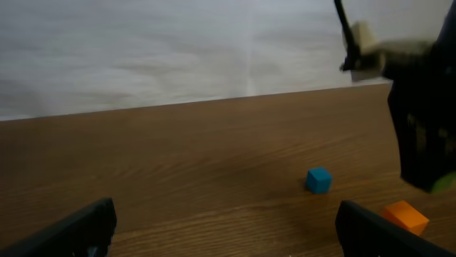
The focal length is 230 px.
how wide is the blue cube located at (x=318, y=180), more than 6 cm? (Y/N)
Answer:
N
The blue cube located at (x=318, y=180) is how far from the orange cube located at (x=405, y=215)? A rough figure will do.
Answer:
about 12 cm
How far does the blue cube located at (x=318, y=180) lie from the point of view of this shot? A rough figure will do.
Answer:
about 34 cm
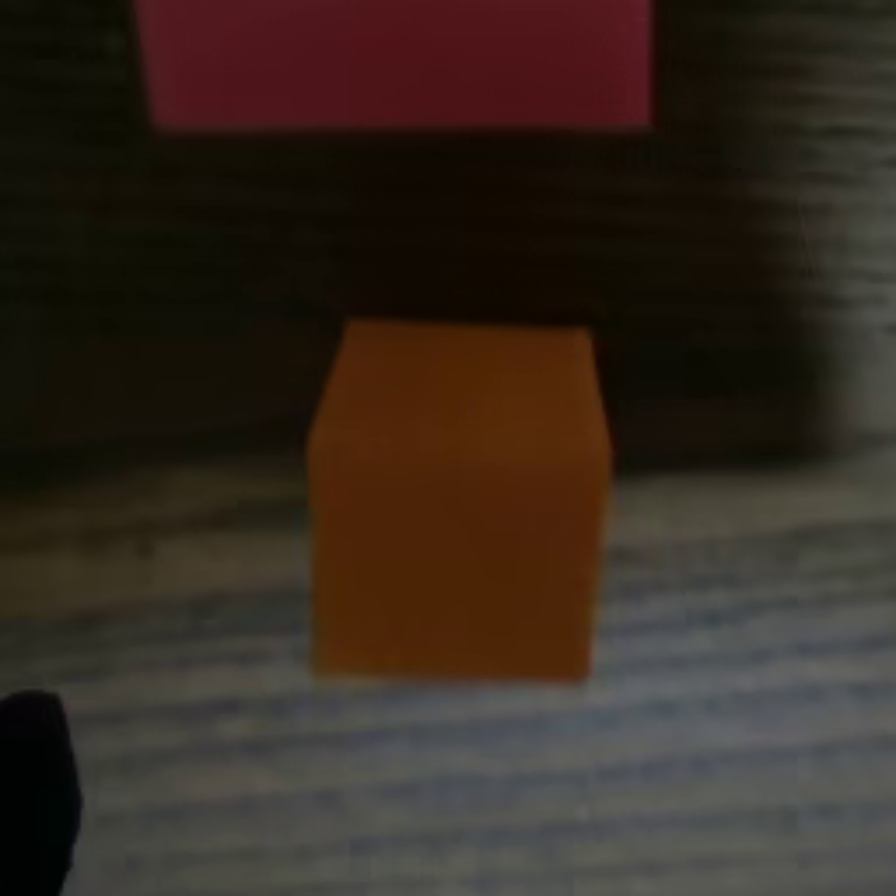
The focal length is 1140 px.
how wide is the orange cube, more than 1 cm? (Y/N)
Answer:
Y
How far does the orange cube lie from the point of view of this shot? A rough figure will do.
Answer:
about 10 cm
